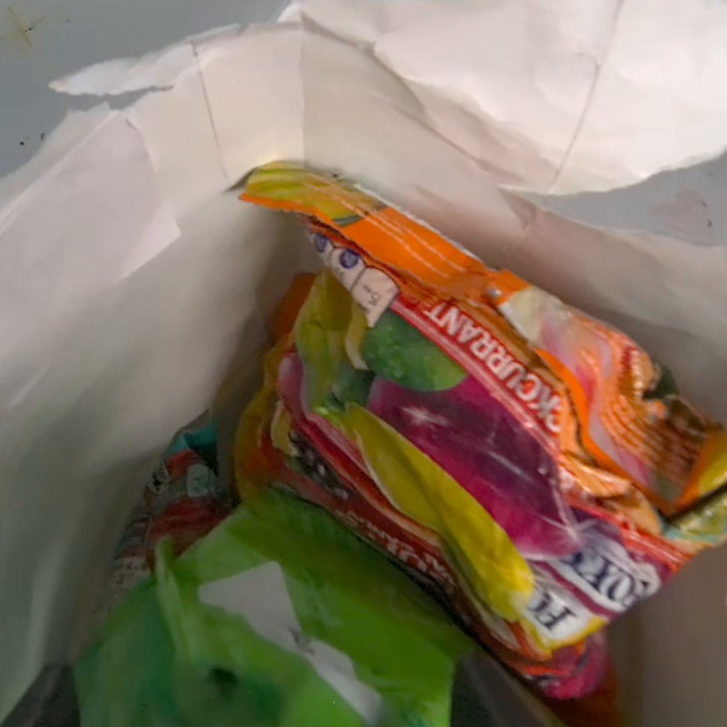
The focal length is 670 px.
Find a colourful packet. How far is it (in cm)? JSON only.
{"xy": [483, 426], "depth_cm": 12.8}
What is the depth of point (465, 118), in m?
0.13
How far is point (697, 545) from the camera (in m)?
0.12
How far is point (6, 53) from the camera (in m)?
0.41
